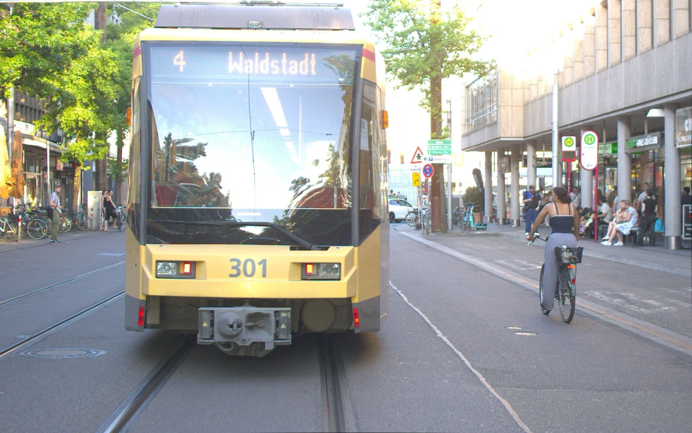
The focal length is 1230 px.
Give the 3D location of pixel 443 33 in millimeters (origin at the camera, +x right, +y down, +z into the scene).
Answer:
(3954, -7078, 49137)

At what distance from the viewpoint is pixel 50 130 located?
52.0 meters

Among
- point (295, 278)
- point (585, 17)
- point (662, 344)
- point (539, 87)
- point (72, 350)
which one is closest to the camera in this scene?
point (295, 278)

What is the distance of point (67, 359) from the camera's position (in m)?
11.7

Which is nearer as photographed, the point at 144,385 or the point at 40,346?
the point at 144,385

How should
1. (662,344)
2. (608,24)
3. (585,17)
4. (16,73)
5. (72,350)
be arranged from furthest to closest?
(585,17) → (608,24) → (16,73) → (662,344) → (72,350)

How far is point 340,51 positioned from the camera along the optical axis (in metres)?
10.6

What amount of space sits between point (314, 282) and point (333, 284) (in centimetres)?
17

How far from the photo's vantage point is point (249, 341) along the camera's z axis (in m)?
9.62

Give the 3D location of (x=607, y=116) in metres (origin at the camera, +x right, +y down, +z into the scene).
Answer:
(8.43, -3.03, 39.44)

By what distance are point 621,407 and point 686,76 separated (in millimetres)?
22820

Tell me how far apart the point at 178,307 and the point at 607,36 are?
32.2 metres

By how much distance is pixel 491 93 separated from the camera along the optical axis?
61.3 metres

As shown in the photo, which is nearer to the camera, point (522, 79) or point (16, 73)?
point (16, 73)

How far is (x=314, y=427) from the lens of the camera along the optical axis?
823 centimetres

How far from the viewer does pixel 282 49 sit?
10.6 meters

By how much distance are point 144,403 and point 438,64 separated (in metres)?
41.2

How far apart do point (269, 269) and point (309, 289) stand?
1.18 ft

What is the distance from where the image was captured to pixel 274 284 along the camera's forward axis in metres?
9.95

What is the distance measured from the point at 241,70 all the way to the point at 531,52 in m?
43.4

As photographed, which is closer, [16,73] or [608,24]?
[16,73]

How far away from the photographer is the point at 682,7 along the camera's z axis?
3223 cm

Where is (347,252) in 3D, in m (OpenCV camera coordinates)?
(0.03, 0.34, 10.24)
